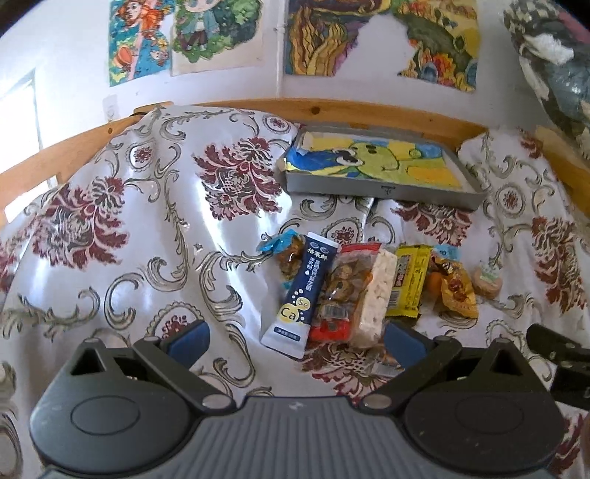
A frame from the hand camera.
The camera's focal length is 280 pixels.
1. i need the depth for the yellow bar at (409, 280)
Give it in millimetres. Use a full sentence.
The yellow bar at (409, 280) appears at a camera distance of 314 millimetres.
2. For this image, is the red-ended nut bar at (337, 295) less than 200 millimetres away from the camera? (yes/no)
no
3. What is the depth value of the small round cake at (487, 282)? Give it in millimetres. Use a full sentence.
The small round cake at (487, 282) sits 309 millimetres from the camera.
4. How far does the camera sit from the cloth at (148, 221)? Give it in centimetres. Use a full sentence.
The z-distance from the camera to the cloth at (148, 221) is 34.3 centimetres.
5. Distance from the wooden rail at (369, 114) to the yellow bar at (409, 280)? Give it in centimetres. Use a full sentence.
The 3D distance between the yellow bar at (409, 280) and the wooden rail at (369, 114) comes to 44.0 centimetres.
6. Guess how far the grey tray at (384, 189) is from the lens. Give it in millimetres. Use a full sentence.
Seen from the camera, the grey tray at (384, 189) lies at a depth of 415 millimetres.
